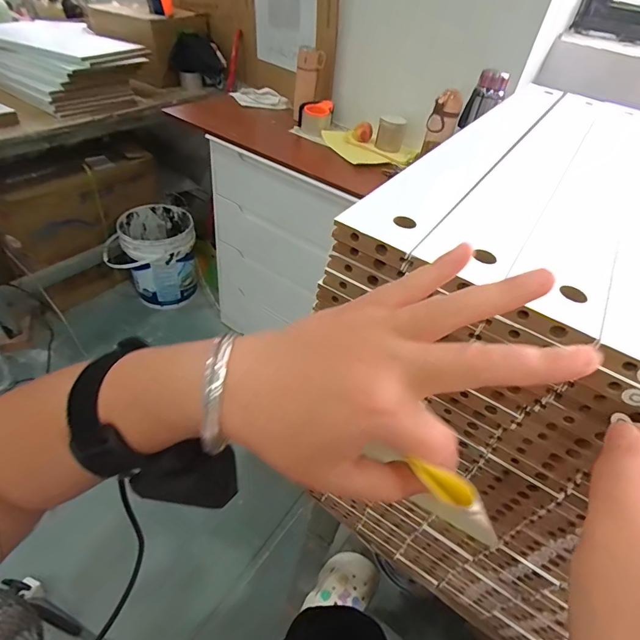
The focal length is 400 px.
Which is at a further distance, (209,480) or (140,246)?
(140,246)

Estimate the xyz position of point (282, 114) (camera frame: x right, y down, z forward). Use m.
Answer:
(-0.130, -0.713, 1.393)

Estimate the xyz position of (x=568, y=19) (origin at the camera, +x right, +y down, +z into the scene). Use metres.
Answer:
(0.682, -0.826, 1.103)

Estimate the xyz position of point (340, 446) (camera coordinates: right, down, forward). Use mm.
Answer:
(8, 51, 162)

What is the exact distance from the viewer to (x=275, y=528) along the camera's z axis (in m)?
1.250

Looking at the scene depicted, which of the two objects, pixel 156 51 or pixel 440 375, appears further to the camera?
pixel 156 51

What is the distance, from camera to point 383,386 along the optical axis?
15.8 cm

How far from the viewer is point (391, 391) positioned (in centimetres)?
15.8

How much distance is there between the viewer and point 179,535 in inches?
45.93

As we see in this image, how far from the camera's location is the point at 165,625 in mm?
1058

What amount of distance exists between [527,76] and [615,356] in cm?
118.5

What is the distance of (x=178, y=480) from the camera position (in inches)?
9.34

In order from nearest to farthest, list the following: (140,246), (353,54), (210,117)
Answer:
(353,54), (210,117), (140,246)

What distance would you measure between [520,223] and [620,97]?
1355mm

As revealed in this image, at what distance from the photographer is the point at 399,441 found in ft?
0.533

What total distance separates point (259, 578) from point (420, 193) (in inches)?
48.17

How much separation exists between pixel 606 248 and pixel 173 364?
0.896ft

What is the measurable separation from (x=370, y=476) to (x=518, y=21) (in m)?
1.479

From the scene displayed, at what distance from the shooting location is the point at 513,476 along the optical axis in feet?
0.905

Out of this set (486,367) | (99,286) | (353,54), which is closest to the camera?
(486,367)

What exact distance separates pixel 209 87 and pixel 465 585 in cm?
183.4

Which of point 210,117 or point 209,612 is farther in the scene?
point 210,117

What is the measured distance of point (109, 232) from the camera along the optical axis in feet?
5.504
